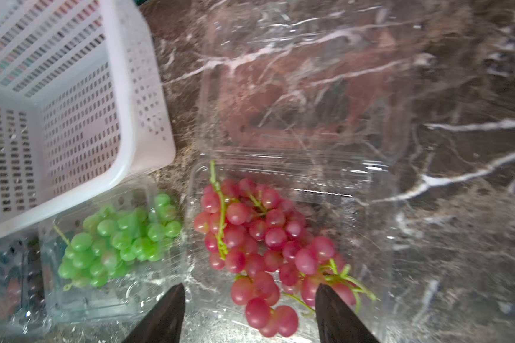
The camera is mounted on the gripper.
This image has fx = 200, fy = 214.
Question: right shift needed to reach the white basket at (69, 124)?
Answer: No

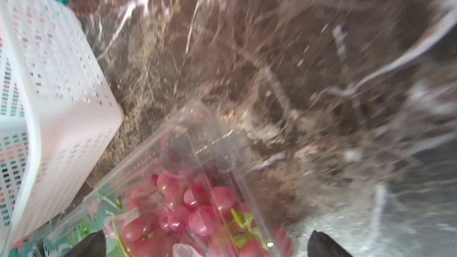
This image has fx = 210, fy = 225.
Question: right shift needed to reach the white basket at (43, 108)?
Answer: No

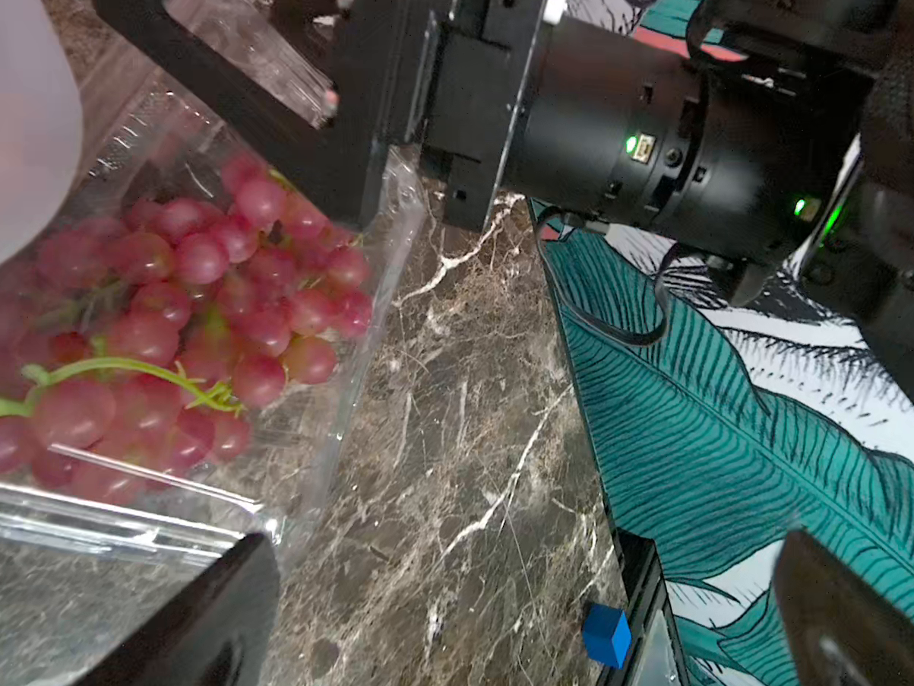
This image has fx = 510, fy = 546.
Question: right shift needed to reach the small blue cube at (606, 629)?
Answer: Yes

